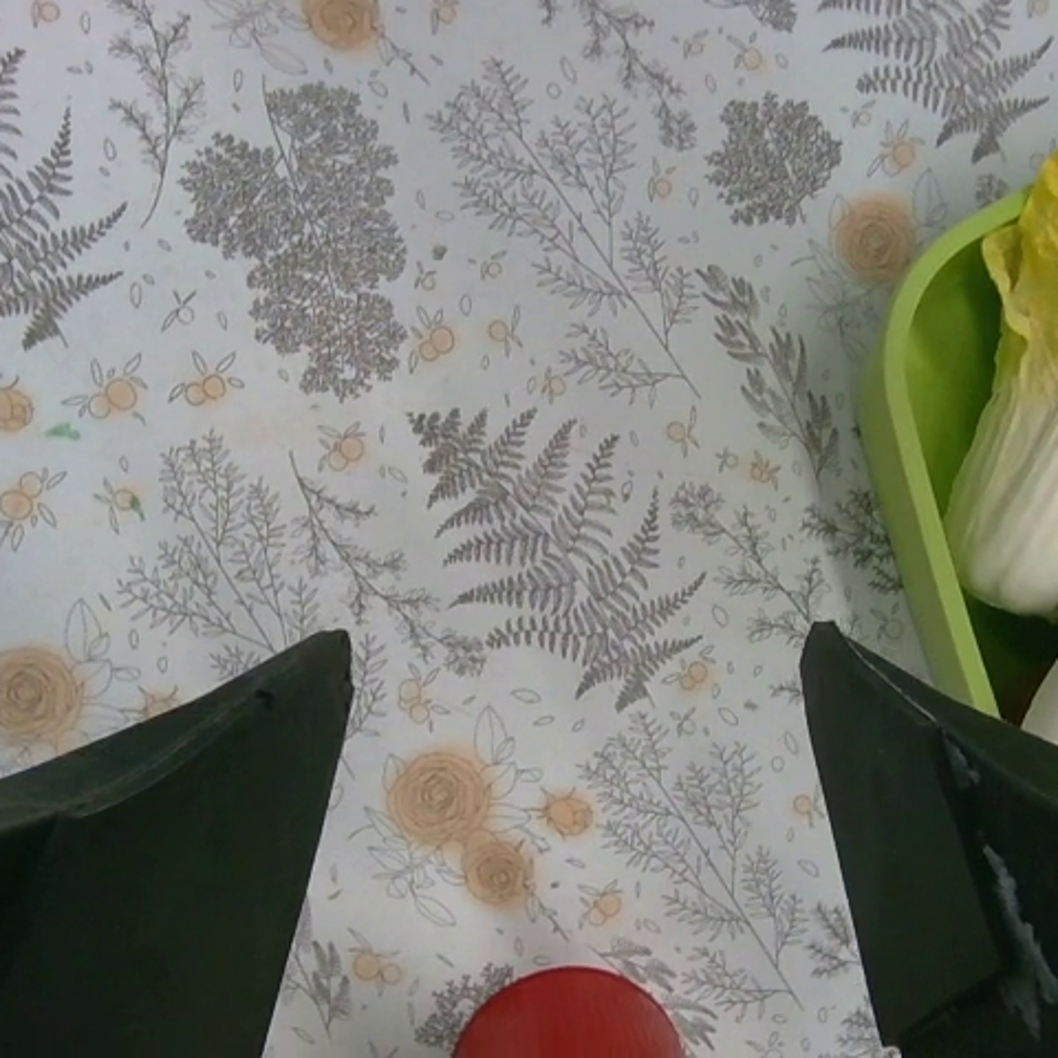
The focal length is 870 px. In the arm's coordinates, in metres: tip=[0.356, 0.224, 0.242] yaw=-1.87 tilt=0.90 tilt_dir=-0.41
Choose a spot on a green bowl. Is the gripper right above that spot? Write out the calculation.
Green bowl: pixel (900, 391)
Going straight down, the gripper lands at: (511, 595)
Offset right in the image ≈ 0.135 m
Offset up in the image ≈ 0.076 m
Image right, in the arm's axes = (cos(yaw), sin(yaw)) = (cos(-1.87), sin(-1.87)) = (-0.295, -0.956)
Image up, in the arm's axes = (-sin(yaw), cos(yaw)) = (0.956, -0.295)
Move = offset right × image right + offset up × image up = 0.135 × (-0.295, -0.956) + 0.076 × (0.956, -0.295) = (0.033, -0.151) m
Target = tip + move = (0.356, 0.224) + (0.033, -0.151) = (0.389, 0.073) m
Length of the move = √(0.033² + (-0.151)²) = 0.155 m
Lined up (within 0.02 m)? 0.155 ≥ 0.02, so no
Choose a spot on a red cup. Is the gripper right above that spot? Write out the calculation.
Red cup: pixel (567, 1012)
Going straight down, the gripper lands at: (511, 595)
Offset right in the image ≈ 0.023 m
Offset up in the image ≈ -0.169 m
Image right, in the arm's axes = (cos(yaw), sin(yaw)) = (cos(-1.87), sin(-1.87)) = (-0.295, -0.956)
Image up, in the arm's axes = (-sin(yaw), cos(yaw)) = (0.956, -0.295)
Move = offset right × image right + offset up × image up = 0.023 × (-0.295, -0.956) + (-0.169) × (0.956, -0.295) = (-0.168, 0.028) m
Target = tip + move = (0.356, 0.224) + (-0.168, 0.028) = (0.188, 0.252) m
Length of the move = √((-0.168)² + 0.028²) = 0.170 m
Lined up (within 0.02 m)? 0.170 ≥ 0.02, so no
